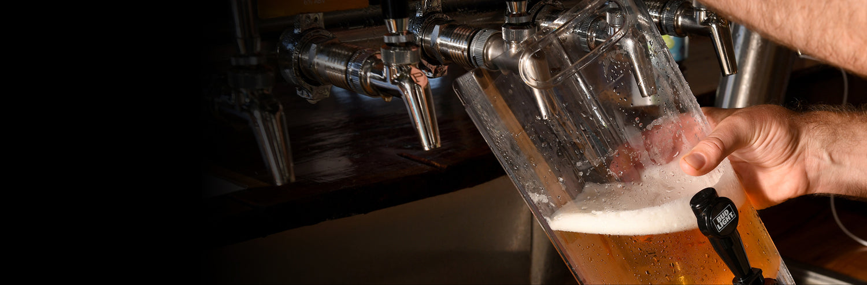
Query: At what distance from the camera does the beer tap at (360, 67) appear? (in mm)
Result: The beer tap at (360, 67) sits about 805mm away.
